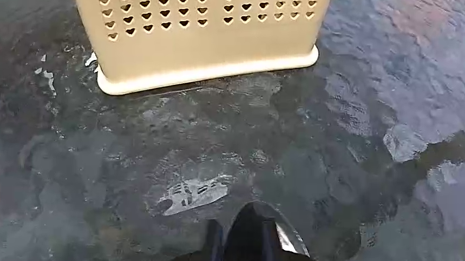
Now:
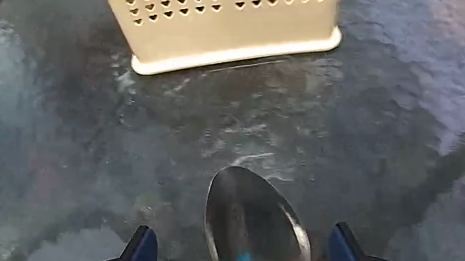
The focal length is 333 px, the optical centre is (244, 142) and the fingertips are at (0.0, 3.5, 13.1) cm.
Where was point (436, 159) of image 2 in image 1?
[401, 168]
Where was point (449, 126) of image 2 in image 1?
[416, 137]
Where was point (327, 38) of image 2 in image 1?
[307, 55]
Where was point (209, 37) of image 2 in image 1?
[188, 53]
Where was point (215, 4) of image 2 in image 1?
[202, 19]
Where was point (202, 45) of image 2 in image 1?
[180, 62]
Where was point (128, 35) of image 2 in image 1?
[98, 51]
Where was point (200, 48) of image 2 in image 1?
[177, 65]
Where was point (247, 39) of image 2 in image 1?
[228, 56]
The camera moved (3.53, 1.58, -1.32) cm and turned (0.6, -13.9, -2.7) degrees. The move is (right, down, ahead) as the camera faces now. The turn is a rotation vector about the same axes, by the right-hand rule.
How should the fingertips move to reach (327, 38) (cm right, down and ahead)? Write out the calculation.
Same point in image 1: (307, 55)
Lens distortion: small
Without the rotation = (307, 55) rotated by (-0.6, 13.9, 2.7) degrees = (401, 57)
Shift in x = 401 - 327 = 74 px
Pixels from centre = 401 - 244 = 157 px
Depth = (focal length * move right - pixels from centre * move ahead) / shift = (333 * 3.53 - 157 * (-1.32)) / 74 = (1175.49 - (-207.24)) / 74 = 1382.73 / 74 = 18.7 cm
Right of the camera: about 5.0 cm
Down from the camera: about -6.2 cm
From the fingertips = (right, down, depth) - fingertips = (5.0, -6.2, 18.7) - (0.0, 3.5, 13.1) = (5.0, -9.7, 5.6) cm
Between the fingers? no
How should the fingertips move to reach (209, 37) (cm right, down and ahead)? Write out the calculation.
Same point in image 1: (188, 53)
Lens distortion: small
Without the rotation = (188, 53) rotated by (-0.6, 13.9, 2.7) degrees = (273, 57)
Shift in x = 273 - 209 = 64 px
Pixels from centre = 273 - 244 = 29 px
Depth = (focal length * move right - pixels from centre * move ahead) / shift = (333 * 3.53 - 29 * (-1.32)) / 64 = (1175.49 - (-38.28)) / 64 = 1213.77 / 64 = 19.0 cm
Right of the camera: about -2.1 cm
Down from the camera: about -6.3 cm
From the fingertips = (right, down, depth) - fingertips = (-2.1, -6.3, 19.0) - (0.0, 3.5, 13.1) = (-2.1, -9.8, 5.9) cm
Between the fingers? no
